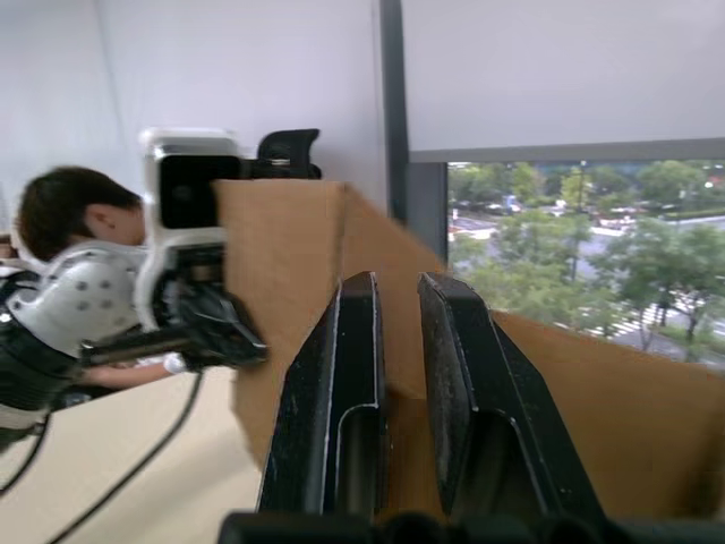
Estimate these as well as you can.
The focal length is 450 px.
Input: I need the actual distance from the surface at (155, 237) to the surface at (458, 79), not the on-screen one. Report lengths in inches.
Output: 33.7
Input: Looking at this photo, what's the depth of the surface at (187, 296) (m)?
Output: 0.205
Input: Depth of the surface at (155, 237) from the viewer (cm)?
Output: 21.1
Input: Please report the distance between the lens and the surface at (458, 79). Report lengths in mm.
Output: 917
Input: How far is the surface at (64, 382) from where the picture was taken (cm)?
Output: 28.2
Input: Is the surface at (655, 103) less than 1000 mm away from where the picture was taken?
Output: Yes
